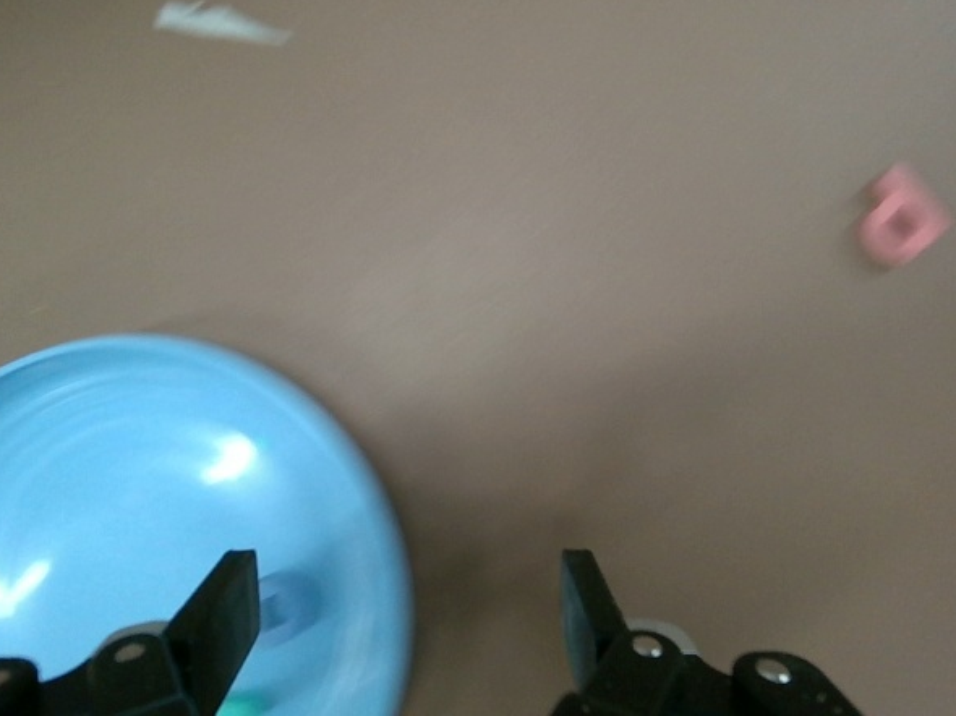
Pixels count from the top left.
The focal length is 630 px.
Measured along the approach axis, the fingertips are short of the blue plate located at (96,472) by 7.4 centimetres.
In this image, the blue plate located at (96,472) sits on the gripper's left.
